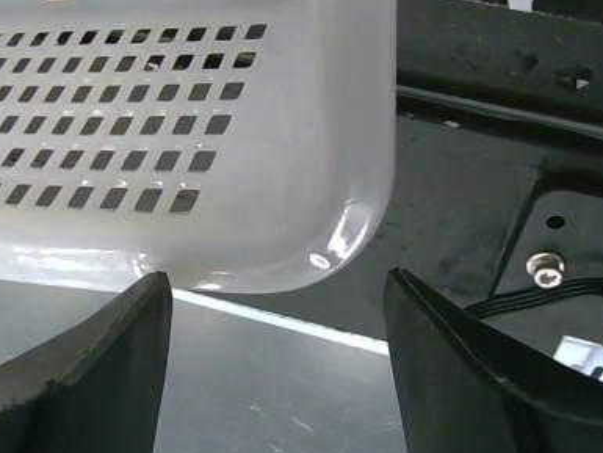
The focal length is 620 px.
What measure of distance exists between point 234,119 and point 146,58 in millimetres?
49

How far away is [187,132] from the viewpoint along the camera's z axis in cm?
17.3

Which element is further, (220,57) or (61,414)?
(220,57)

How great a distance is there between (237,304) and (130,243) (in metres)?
0.158

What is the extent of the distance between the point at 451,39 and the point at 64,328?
0.268m

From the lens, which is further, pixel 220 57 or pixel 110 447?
pixel 220 57

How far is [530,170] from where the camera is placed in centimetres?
22.4

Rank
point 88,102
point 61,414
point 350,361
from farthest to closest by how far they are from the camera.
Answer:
point 350,361 → point 88,102 → point 61,414

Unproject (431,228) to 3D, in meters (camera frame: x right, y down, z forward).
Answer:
(0.052, 0.000, 0.248)

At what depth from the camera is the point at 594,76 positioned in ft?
0.681

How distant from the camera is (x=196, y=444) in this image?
395 mm

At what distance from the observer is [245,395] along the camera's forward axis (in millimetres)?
351

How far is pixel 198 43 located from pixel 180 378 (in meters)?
0.220

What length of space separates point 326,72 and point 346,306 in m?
0.179

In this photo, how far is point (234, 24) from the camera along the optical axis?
0.199 m

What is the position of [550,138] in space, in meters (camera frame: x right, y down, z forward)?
(0.088, -0.031, 0.218)

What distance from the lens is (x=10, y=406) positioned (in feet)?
0.228

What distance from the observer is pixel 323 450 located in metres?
0.365

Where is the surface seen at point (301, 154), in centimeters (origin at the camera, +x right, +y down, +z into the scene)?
(0.0, -1.9, 15.7)

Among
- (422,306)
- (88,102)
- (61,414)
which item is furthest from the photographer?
(88,102)

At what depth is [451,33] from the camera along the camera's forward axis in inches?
8.01

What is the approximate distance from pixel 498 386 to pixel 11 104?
0.178m

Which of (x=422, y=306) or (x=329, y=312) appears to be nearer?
(x=422, y=306)
